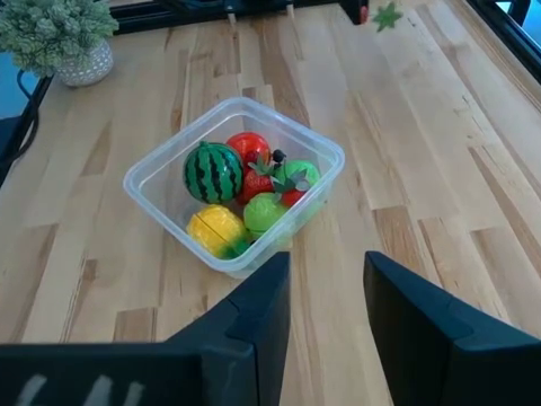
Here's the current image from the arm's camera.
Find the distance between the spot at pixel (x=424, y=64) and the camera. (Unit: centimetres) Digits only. 54.7
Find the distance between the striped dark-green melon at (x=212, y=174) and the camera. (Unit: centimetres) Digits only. 37.4
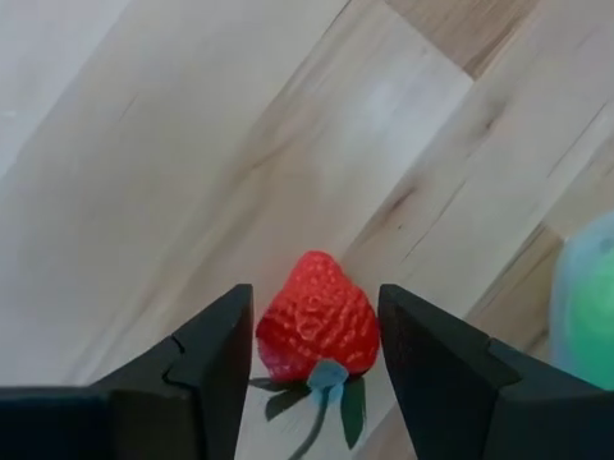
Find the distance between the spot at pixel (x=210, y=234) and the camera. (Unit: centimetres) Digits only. 12.3
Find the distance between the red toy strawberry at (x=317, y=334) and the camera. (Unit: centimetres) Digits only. 10.6
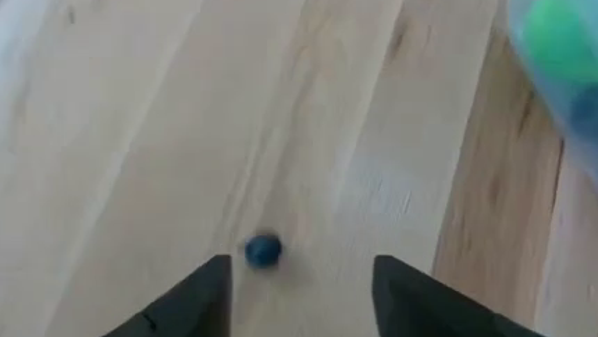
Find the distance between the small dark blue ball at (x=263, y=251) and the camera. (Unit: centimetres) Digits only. 17.2
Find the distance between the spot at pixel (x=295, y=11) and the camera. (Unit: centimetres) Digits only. 22.7
